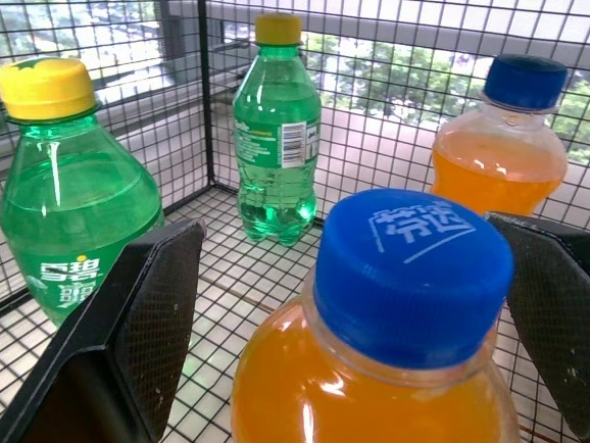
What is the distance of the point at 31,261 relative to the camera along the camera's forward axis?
151 mm

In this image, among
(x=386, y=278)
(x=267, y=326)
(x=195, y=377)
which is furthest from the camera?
(x=195, y=377)

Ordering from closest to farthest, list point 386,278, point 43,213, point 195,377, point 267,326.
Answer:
1. point 386,278
2. point 267,326
3. point 43,213
4. point 195,377

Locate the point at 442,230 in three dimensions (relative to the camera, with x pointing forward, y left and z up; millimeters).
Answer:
(64, -24, -1)

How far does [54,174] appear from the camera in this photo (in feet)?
0.492

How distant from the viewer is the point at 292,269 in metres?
0.300

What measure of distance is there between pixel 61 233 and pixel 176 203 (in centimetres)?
22.4

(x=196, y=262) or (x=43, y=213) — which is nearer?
(x=196, y=262)

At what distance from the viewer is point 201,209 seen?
36.7 cm

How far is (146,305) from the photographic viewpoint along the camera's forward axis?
0.222 ft

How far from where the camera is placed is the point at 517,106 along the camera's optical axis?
0.567 ft

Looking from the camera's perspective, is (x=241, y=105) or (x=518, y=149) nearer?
(x=518, y=149)

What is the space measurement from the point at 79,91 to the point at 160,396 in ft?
0.400

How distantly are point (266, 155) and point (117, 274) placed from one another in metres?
0.218

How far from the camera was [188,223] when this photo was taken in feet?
0.300

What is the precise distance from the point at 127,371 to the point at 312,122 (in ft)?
0.792

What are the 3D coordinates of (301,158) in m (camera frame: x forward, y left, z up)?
(0.292, -0.005, 0.046)

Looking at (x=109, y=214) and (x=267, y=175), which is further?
(x=267, y=175)

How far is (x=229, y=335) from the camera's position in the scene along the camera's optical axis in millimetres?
252

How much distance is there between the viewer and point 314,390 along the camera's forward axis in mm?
73

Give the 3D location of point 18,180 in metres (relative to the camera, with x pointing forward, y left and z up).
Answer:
(0.153, 0.107, 0.016)

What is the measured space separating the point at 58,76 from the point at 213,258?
0.622 ft
